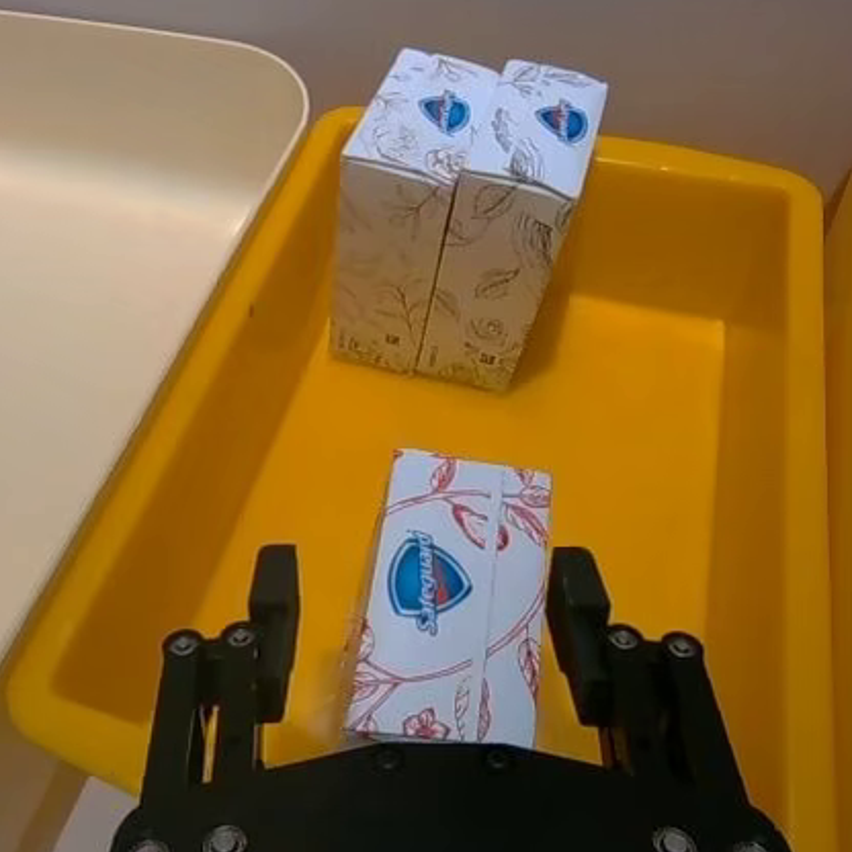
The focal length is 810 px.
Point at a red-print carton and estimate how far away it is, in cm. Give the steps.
Pixel: (445, 623)
Edge pixels: (370, 591), (543, 603)
Apparent size = sqrt((543 - 370)**2 + (603 - 591)**2) = 173 px
True size ~ 3.4 cm
Distance = focal length * true size / apparent size = 810 * 3.4 / 173 = 15.9 cm
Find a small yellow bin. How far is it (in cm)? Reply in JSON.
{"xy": [680, 154], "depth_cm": 28.4}
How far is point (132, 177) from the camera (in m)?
0.382
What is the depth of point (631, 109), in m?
0.297
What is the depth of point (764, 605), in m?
0.203
